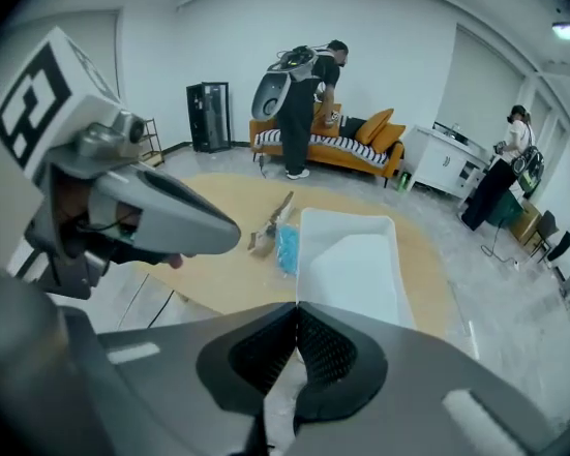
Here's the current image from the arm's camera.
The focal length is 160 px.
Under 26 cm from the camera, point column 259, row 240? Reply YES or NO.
NO
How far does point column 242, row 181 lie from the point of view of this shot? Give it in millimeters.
602 mm
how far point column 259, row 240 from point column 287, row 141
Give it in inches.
50.5 in
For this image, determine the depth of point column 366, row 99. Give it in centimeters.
147.2 cm
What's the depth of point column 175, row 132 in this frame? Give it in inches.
93.1 in
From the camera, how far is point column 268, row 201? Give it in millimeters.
503 mm
